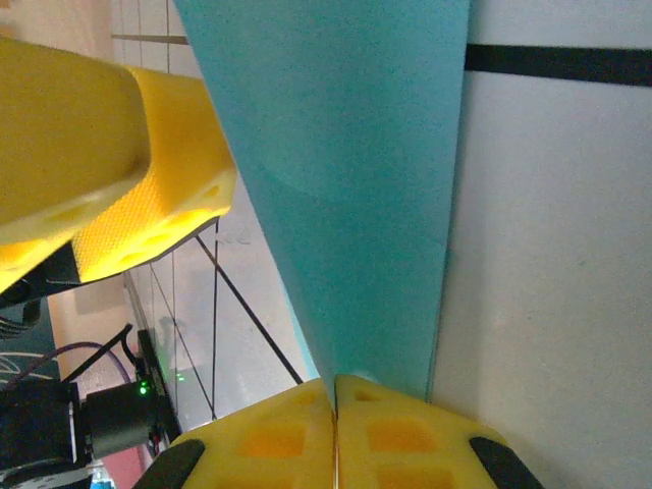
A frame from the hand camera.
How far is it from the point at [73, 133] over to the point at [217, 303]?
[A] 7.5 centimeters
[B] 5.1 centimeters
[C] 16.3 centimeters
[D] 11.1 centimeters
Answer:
C
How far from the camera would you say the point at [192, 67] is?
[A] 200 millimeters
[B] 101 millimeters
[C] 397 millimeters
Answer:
A
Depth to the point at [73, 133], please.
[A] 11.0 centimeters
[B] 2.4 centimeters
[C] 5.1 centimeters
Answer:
C
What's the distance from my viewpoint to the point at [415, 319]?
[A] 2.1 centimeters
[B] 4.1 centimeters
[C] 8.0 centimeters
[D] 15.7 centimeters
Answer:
C
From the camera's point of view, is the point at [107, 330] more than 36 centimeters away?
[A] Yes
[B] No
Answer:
A
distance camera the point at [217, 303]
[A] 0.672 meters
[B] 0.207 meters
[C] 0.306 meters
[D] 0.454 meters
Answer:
B
